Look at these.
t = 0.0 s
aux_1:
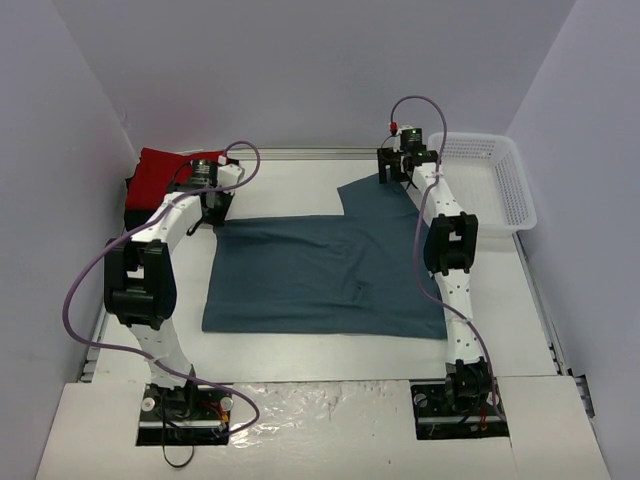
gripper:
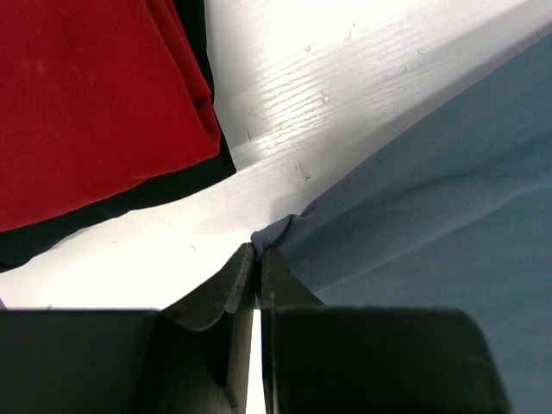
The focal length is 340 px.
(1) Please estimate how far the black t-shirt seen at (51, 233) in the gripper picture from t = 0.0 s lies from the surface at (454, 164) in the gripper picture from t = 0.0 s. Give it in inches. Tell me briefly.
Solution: It comes to 9 in.
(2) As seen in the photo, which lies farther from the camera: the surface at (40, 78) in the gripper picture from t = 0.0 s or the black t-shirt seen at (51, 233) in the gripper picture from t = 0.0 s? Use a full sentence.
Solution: The black t-shirt seen at (51, 233) in the gripper picture from t = 0.0 s is deeper.
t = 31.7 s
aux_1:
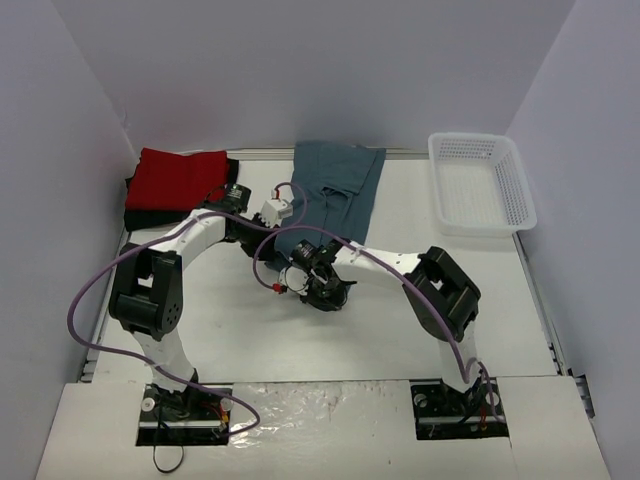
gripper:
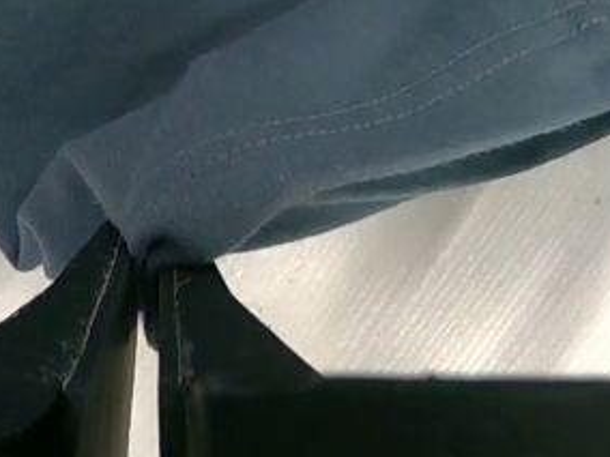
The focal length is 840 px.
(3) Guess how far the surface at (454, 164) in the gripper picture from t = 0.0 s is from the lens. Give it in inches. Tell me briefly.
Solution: That's 7 in.
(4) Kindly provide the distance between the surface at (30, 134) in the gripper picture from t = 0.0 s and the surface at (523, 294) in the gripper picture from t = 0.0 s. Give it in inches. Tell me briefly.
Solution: Estimated: 11 in.
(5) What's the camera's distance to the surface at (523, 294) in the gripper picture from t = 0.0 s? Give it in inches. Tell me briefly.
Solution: Its depth is about 8 in.
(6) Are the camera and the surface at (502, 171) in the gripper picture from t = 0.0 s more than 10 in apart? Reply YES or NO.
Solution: NO
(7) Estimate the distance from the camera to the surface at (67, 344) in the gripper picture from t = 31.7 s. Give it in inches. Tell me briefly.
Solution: Roughly 4 in.
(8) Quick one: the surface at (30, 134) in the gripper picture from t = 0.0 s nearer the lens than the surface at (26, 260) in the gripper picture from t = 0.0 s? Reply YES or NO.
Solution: YES
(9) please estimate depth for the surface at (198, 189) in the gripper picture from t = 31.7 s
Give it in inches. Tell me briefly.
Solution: Around 6 in.
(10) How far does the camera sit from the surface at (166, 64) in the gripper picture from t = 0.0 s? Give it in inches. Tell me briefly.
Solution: It's 5 in away.
